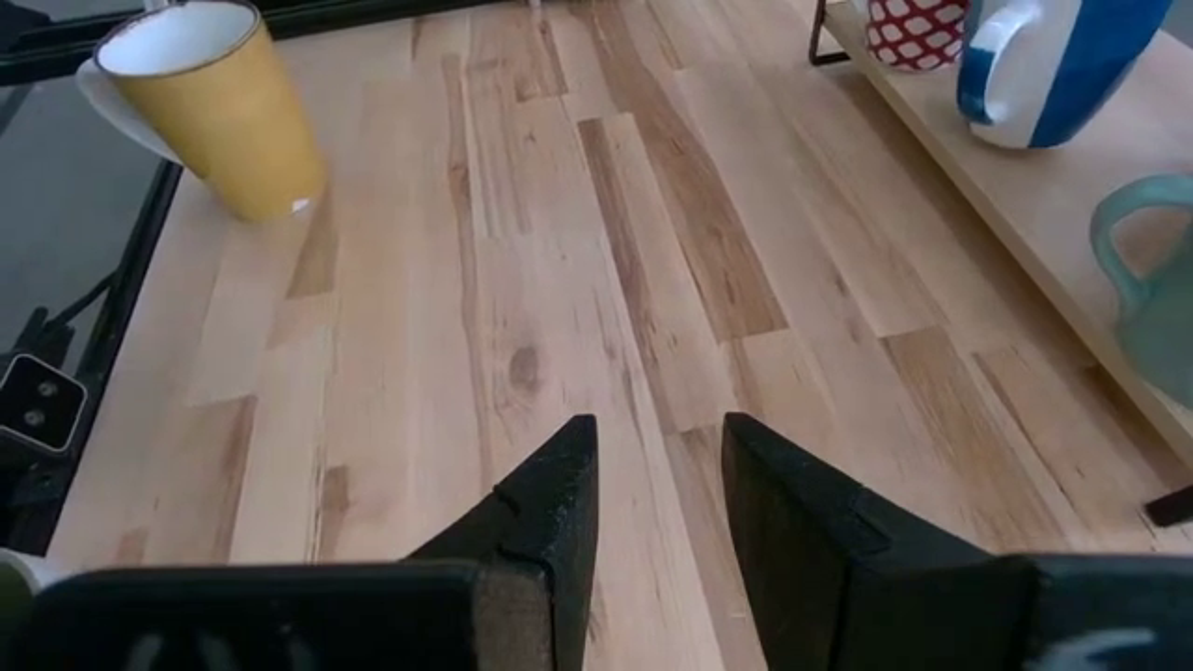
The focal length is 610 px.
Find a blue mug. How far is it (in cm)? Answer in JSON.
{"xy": [1050, 54], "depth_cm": 29.0}
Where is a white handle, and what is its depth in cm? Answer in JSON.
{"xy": [94, 82], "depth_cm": 37.5}
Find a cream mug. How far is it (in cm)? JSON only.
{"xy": [183, 81], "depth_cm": 34.2}
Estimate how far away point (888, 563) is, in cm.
5.8
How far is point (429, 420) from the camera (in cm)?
33.0
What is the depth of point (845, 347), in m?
0.337
